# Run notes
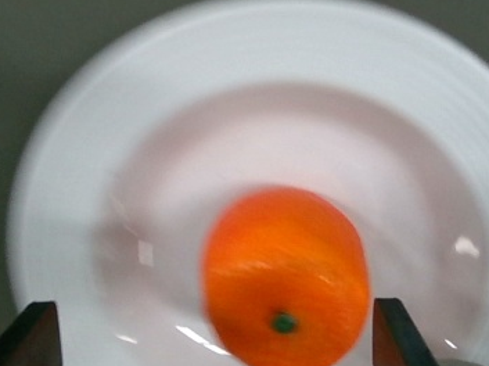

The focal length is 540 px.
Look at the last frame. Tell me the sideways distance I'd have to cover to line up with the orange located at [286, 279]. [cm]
right: 2.2cm
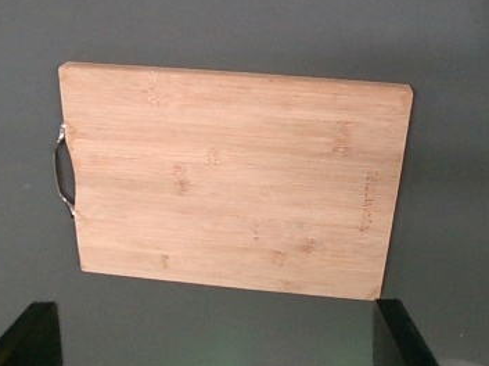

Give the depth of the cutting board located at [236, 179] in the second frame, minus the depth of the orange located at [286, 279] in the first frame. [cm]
35.5cm
